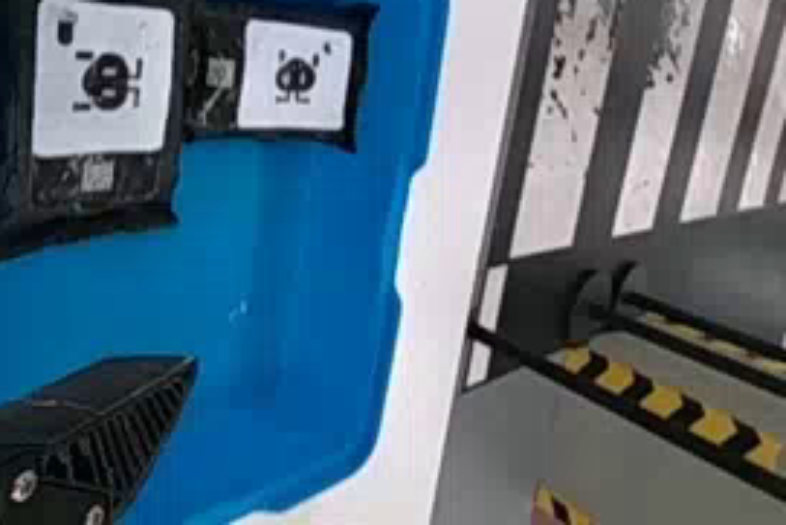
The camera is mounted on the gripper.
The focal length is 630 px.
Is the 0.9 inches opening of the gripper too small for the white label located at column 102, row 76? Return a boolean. true
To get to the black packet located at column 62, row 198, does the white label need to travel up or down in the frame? down
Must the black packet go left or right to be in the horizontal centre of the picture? right
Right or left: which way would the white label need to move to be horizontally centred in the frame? right
